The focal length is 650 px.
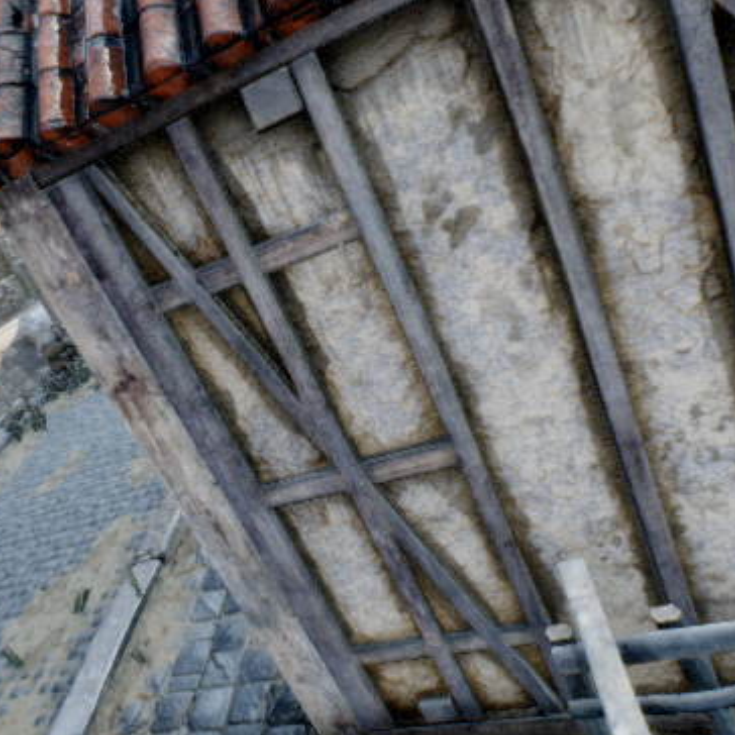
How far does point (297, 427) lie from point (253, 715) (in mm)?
2060

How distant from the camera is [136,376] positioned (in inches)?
88.6

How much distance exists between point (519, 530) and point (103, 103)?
1984 millimetres

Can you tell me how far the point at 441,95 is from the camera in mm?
1753

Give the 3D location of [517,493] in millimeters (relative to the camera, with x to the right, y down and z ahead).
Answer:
(499, 428, 2403)

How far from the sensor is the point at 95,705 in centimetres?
390

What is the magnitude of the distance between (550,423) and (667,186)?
799 mm

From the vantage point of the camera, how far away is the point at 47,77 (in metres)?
1.70

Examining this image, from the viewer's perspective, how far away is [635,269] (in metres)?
1.97

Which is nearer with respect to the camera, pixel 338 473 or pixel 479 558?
pixel 338 473

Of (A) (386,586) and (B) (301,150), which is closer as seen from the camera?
(B) (301,150)

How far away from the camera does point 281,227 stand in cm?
196

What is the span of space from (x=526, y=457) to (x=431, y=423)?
1.10 ft

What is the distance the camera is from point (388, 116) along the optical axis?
1.78 metres

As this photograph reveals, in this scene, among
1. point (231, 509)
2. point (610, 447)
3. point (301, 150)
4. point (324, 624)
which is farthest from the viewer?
point (324, 624)

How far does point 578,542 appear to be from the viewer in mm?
2489

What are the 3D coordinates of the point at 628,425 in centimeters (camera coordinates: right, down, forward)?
(79, 17, 219)

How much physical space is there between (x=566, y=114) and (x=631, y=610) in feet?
5.97

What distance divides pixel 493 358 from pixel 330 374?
1.73 ft

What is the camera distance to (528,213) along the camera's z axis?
190cm

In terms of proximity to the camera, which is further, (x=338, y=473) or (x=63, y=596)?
(x=63, y=596)

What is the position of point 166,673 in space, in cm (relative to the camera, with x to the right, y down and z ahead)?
(-126, 188, 398)

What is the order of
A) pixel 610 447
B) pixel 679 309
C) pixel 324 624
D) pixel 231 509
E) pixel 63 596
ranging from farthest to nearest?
pixel 63 596 → pixel 324 624 → pixel 231 509 → pixel 610 447 → pixel 679 309
